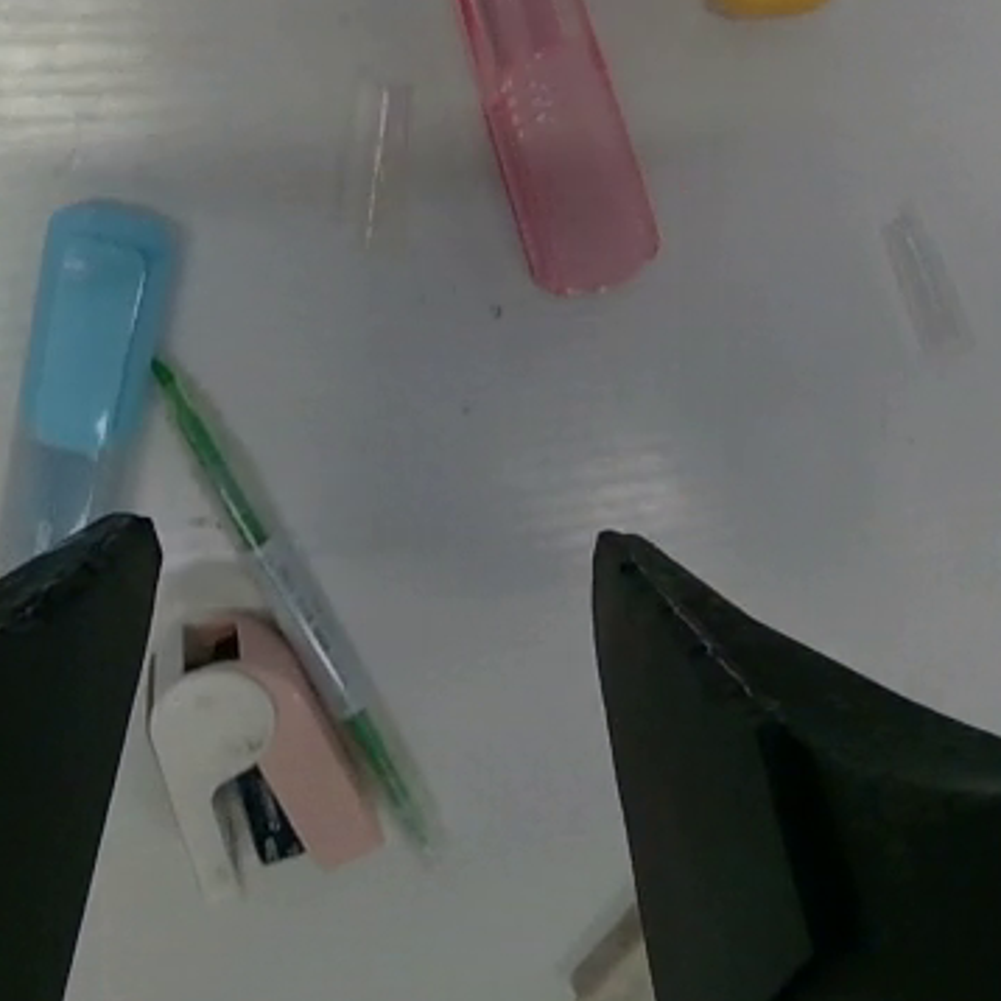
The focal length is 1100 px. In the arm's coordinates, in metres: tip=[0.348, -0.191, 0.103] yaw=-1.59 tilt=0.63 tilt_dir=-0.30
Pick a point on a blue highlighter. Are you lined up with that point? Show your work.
Blue highlighter: pixel (110, 255)
Going straight down, the gripper lands at: (300, 391)
Gap right in the picture ~ -0.036 m
Gap up in the picture ~ 0.031 m
Picture right, in the arm's axes = (cos(yaw), sin(yaw)) = (cos(-1.59), sin(-1.59)) = (-0.019, -1.000)
Picture up, in the arm's axes = (-sin(yaw), cos(yaw)) = (1.000, -0.019)
Move = gap right * picture right + gap up * picture up = -0.036 * (-0.019, -1.000) + 0.031 * (1.000, -0.019) = (0.032, 0.035) m
Target = tip + move = (0.348, -0.191) + (0.032, 0.035) = (0.380, -0.156) m
Length of the move = sqrt(0.032**2 + 0.035**2) = 0.047 m
Lined up (within 0.02 m)? 0.047 >= 0.02, so no
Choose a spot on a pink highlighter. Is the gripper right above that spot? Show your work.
Pink highlighter: pixel (569, 166)
Going straight down, the gripper lands at: (300, 391)
Gap right in the picture ~ 0.052 m
Gap up in the picture ~ 0.047 m
Picture right, in the arm's axes = (cos(yaw), sin(yaw)) = (cos(-1.59), sin(-1.59)) = (-0.019, -1.000)
Picture up, in the arm's axes = (-sin(yaw), cos(yaw)) = (1.000, -0.019)
Move = gap right * picture right + gap up * picture up = 0.052 * (-0.019, -1.000) + 0.047 * (1.000, -0.019) = (0.046, -0.053) m
Target = tip + move = (0.348, -0.191) + (0.046, -0.053) = (0.394, -0.244) m
Length of the move = sqrt(0.046**2 + (-0.053)**2) = 0.070 m
Lined up (within 0.02 m)? 0.070 >= 0.02, so no
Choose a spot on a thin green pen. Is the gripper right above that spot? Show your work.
Thin green pen: pixel (334, 666)
Going straight down, the gripper lands at: (300, 391)
Gap right in the picture ~ 0.006 m
Gap up in the picture ~ -0.064 m
Picture right, in the arm's axes = (cos(yaw), sin(yaw)) = (cos(-1.59), sin(-1.59)) = (-0.019, -1.000)
Picture up, in the arm's axes = (-sin(yaw), cos(yaw)) = (1.000, -0.019)
Move = gap right * picture right + gap up * picture up = 0.006 * (-0.019, -1.000) + (-0.064) * (1.000, -0.019) = (-0.064, -0.005) m
Target = tip + move = (0.348, -0.191) + (-0.064, -0.005) = (0.284, -0.196) m
Length of the move = sqrt((-0.064)**2 + (-0.005)**2) = 0.064 m
Lined up (within 0.02 m)? 0.064 >= 0.02, so no
